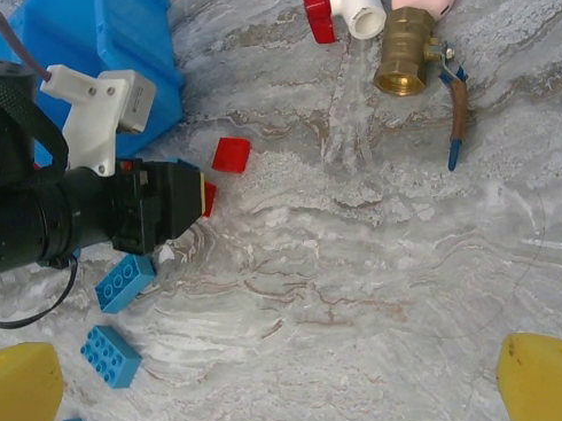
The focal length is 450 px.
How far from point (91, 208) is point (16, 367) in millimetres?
230

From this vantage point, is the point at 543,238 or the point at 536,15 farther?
the point at 536,15

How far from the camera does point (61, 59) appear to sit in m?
0.555

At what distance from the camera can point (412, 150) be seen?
1.091ft

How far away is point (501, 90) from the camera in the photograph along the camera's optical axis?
30.6cm

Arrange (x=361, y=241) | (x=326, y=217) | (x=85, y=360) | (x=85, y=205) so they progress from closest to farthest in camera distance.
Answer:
1. (x=85, y=205)
2. (x=361, y=241)
3. (x=326, y=217)
4. (x=85, y=360)

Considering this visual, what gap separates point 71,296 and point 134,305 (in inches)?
4.46

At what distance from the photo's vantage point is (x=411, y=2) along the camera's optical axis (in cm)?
33.8

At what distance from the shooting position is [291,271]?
0.364 metres

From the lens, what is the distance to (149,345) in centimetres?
43.0

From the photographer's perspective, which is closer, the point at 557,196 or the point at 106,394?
the point at 557,196

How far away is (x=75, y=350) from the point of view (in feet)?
1.606

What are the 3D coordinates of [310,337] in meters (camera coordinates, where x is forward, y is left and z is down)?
(0.341, -0.022, 0.095)

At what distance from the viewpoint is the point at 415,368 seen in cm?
29.4

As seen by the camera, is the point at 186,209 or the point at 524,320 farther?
the point at 186,209

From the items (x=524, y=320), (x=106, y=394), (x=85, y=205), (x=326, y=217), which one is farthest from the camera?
(x=106, y=394)

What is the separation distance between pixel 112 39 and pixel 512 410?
1.418ft

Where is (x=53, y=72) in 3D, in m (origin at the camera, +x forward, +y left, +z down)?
(0.292, 0.152, -0.092)

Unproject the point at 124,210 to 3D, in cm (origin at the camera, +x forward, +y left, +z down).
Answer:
(31.0, 10.9, 0.0)

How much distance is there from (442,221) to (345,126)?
11.4cm

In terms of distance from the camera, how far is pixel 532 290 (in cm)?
26.9

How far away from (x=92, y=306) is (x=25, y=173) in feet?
0.926

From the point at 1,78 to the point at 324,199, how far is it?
9.25 inches
